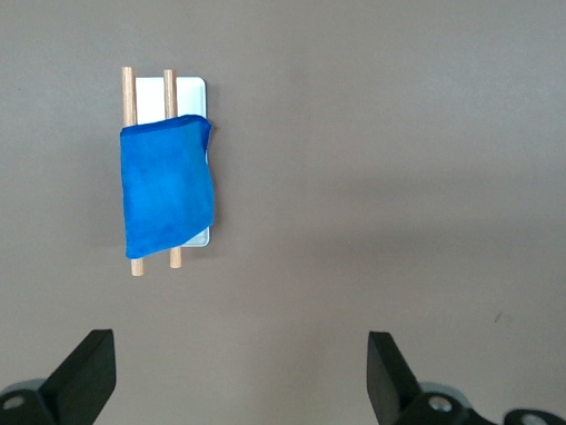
Input: How far do I need to slide sideways to line up with the blue towel located at (x=167, y=184)?
Output: left: 4.3 inches
Input: Does the hand have to go higher or lower in its camera image to point at the blue towel located at (x=167, y=184)?
Output: up
Input: By how much should the gripper move forward to bring its tips level with the blue towel located at (x=167, y=184)?
Output: 13.7 inches
